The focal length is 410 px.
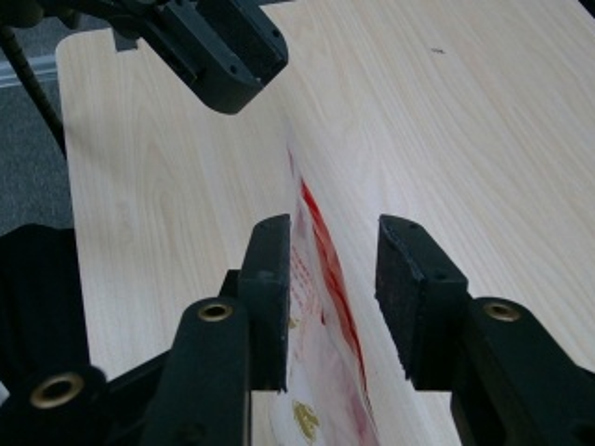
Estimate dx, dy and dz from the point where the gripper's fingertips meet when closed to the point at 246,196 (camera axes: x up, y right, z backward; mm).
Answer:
(29, -52, -225)

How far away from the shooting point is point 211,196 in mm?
335

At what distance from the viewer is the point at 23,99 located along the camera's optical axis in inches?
43.60

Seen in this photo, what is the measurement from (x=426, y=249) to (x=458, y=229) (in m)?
0.276

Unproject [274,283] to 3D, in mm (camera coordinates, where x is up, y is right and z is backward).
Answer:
(-11, -4, -74)

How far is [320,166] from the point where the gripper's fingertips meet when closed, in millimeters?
250

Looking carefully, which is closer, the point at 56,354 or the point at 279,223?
the point at 279,223

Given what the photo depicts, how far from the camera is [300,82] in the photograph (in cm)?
39.6

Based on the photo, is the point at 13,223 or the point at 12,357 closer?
the point at 12,357

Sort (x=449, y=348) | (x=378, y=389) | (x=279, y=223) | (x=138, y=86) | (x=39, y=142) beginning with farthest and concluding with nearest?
1. (x=39, y=142)
2. (x=138, y=86)
3. (x=378, y=389)
4. (x=279, y=223)
5. (x=449, y=348)

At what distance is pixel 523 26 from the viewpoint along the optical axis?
45.7cm

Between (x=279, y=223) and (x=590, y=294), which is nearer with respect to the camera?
(x=279, y=223)

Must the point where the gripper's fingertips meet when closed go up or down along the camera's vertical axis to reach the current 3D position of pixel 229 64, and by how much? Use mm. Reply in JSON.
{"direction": "up", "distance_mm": 61}

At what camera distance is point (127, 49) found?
15.64 inches

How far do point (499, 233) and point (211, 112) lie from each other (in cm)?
27.6

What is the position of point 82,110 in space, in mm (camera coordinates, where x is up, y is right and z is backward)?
(101, -193, -363)

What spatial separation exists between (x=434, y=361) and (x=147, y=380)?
0.052 m

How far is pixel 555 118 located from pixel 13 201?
44.07 inches

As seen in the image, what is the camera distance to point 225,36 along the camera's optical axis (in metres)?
0.157

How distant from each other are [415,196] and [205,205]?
17.9 centimetres

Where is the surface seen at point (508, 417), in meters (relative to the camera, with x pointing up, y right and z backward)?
(-0.026, 0.028, -0.053)

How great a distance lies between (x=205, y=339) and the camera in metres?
0.063

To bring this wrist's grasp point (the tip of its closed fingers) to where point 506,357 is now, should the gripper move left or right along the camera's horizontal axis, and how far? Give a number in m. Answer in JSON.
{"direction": "right", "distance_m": 0.021}

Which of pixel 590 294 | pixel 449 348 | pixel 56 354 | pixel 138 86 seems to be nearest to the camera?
pixel 449 348

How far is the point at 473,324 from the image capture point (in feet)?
0.224

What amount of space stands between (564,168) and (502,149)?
0.059m

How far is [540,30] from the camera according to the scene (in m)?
0.457
